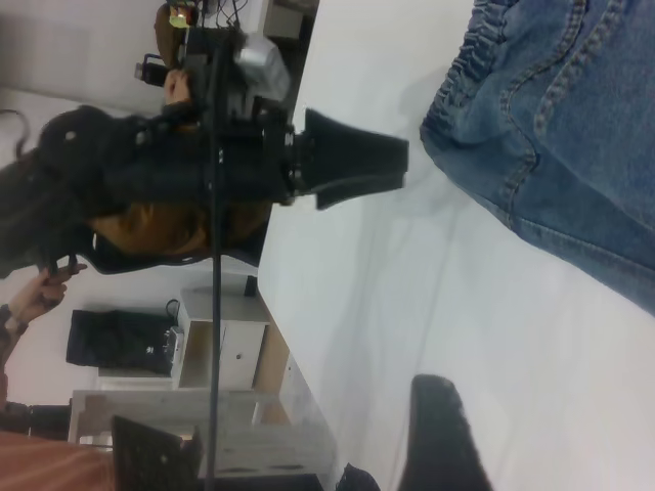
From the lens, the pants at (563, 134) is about 0.3 metres away.
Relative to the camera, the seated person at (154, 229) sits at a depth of 2.0 metres.
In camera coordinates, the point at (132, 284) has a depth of 3.1 metres.
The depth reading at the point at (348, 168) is 0.4 metres.
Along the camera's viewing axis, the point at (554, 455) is 0.4 metres out.
